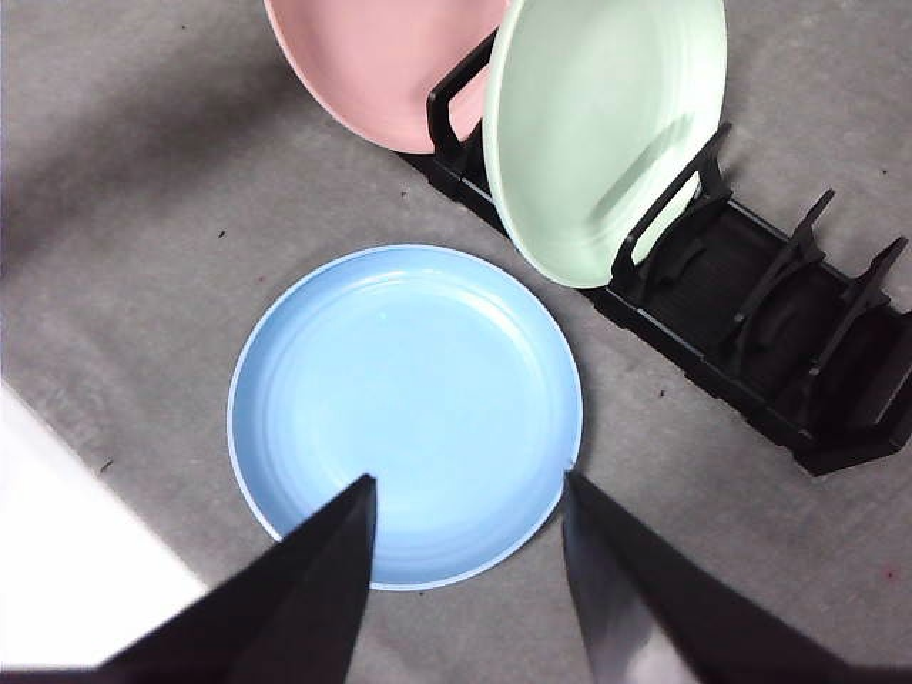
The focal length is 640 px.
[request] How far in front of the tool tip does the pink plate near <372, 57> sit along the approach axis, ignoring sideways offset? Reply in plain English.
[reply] The axial distance from the jaws to the pink plate near <372, 57> is 33.6 cm.
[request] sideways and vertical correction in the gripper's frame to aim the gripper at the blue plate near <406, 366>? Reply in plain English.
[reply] The alignment correction needed for the blue plate near <406, 366> in the gripper's own frame is 3.8 cm left and 8.6 cm down.
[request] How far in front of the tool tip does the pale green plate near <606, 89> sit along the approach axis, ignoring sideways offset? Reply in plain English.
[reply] The axial distance from the jaws to the pale green plate near <606, 89> is 29.7 cm.
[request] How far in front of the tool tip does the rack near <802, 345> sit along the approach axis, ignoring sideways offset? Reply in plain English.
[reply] The axial distance from the jaws to the rack near <802, 345> is 26.2 cm.
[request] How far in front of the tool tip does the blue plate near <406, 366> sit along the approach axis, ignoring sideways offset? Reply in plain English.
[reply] The axial distance from the jaws to the blue plate near <406, 366> is 25.7 cm.
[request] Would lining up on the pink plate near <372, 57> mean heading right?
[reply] no
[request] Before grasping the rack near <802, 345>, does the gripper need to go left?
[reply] no
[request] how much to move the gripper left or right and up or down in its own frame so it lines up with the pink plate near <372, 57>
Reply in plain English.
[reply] To line the gripper up with the pink plate near <372, 57> in its own frame, it should move 5.9 cm left and 9.1 cm up.
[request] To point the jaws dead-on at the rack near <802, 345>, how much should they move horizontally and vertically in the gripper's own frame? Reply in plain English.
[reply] The alignment correction needed for the rack near <802, 345> in the gripper frame is 20.5 cm right and 7.4 cm down.
